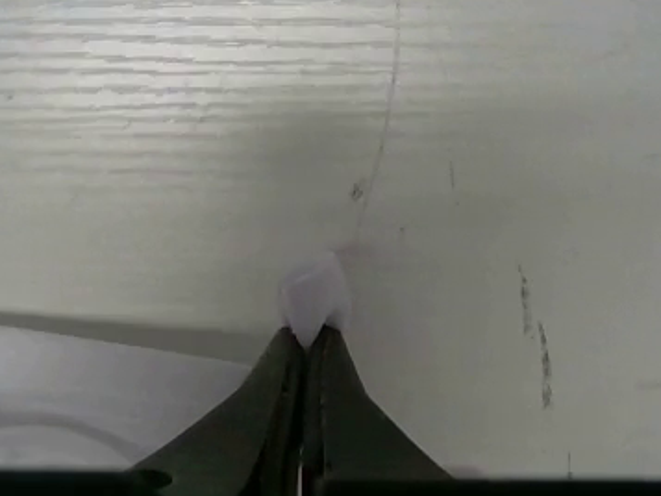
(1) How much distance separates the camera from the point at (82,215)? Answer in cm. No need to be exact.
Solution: 18 cm
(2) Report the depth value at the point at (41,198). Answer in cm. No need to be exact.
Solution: 17 cm
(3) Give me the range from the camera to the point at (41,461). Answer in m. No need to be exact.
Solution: 0.18 m
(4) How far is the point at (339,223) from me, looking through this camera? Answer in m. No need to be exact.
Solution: 0.18 m
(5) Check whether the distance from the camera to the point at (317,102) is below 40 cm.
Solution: Yes
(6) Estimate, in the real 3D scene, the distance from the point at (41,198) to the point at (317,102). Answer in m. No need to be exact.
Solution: 0.07 m
